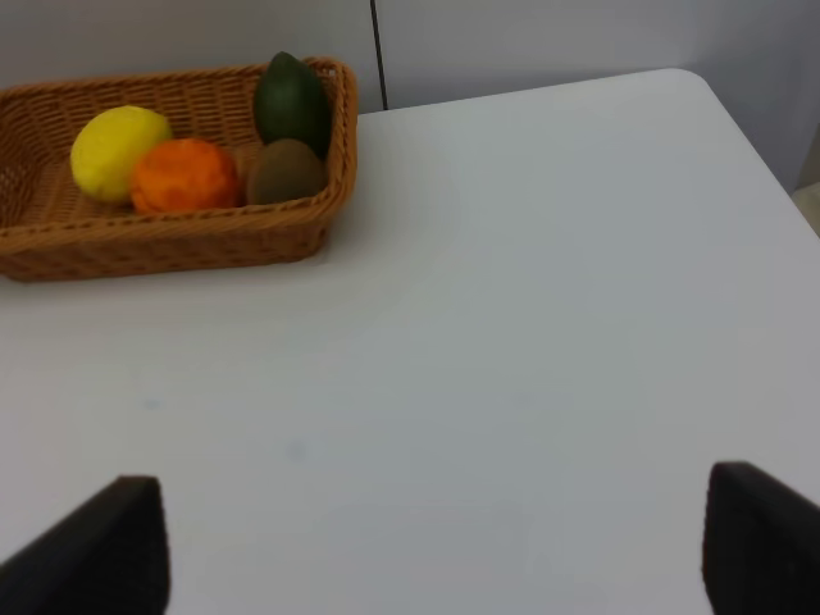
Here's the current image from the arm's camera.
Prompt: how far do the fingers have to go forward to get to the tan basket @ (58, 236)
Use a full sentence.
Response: The tan basket @ (58, 236) lies ahead of the gripper tips, along the gripper axis, by 37.8 centimeters.

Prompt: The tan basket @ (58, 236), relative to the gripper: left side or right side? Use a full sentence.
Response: In the photo, the tan basket @ (58, 236) is found to the left of the gripper.

